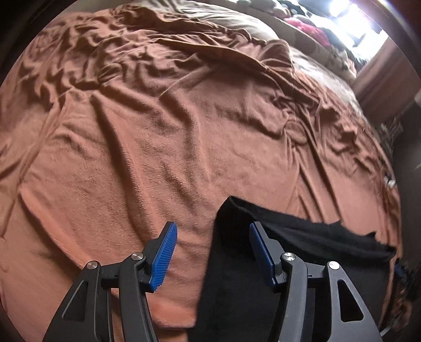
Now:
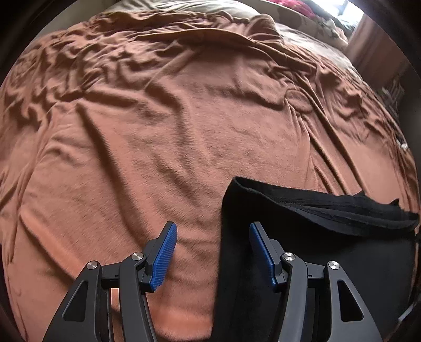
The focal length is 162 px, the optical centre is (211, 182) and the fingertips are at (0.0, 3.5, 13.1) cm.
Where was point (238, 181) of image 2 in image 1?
[232, 199]
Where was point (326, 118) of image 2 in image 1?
[317, 151]
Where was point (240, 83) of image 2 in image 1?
[246, 108]
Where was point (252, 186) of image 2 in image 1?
[242, 205]
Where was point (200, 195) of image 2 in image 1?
[199, 206]
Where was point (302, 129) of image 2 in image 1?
[294, 160]
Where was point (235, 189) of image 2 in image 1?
[228, 206]
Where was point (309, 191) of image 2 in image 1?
[290, 215]
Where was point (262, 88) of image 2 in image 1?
[265, 116]
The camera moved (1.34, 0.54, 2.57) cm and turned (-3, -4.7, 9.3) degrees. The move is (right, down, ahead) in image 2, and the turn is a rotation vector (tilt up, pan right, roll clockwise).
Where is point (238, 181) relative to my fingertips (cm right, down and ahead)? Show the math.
Same point in image 1: (232, 199)
Lens distortion: small
Without the rotation = (232, 199) rotated by (3, 4.7, -9.3) degrees = (247, 186)
Parallax in x = 247 − 238 = 9 px, too small to triangulate
Depth ≈ 14.7 cm
Right of the camera = (x − centre x) × depth / focal length = (238 − 211) × 14.7 / 162 = 2.4 cm
Down from the camera = (y − centre y) × depth / focal length = (181 − 182) × 14.7 / 162 = -0.1 cm
From the fingertips = (right, down, depth) − fingertips = (2.4, -0.1, 14.7) − (0.0, 3.5, 13.1) = (2.4, -3.6, 1.6) cm
Is that point where the fingertips would close? no
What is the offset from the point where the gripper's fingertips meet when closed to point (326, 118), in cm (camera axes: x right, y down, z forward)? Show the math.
Same point in image 1: (317, 151)
Lens distortion: too large to triangulate
Depth ≈ 20.7 cm
Right of the camera ≈ 19.4 cm
Down from the camera ≈ -10.8 cm
From the fingertips = (right, down, depth) − fingertips = (19.4, -10.8, 20.7) − (0.0, 3.5, 13.1) = (19.4, -14.3, 7.6) cm
Is that point where the fingertips would close? no
